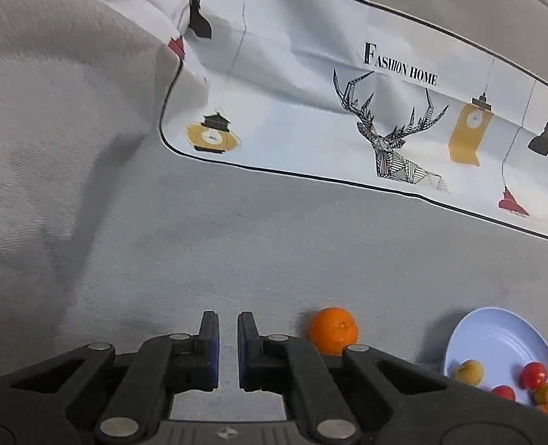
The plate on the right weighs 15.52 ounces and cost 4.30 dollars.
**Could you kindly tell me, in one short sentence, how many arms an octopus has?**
An octopus has eight arms.

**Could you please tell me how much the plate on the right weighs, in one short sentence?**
The plate on the right weighs 15.52 ounces.

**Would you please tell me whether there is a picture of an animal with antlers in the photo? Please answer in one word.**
Yes

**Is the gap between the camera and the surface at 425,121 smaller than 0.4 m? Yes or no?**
No.

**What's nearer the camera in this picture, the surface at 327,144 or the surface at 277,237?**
The surface at 277,237.

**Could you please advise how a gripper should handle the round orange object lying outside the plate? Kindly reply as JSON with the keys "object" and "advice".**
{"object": "round orange object", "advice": "Close the fingers gently around its sides, since it may roll or be soft, and lift it slowly."}

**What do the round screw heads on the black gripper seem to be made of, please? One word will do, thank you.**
Metal

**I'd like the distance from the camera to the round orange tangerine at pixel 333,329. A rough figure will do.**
Roughly 0.26 m.

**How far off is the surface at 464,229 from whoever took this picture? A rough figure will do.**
Roughly 0.43 m.

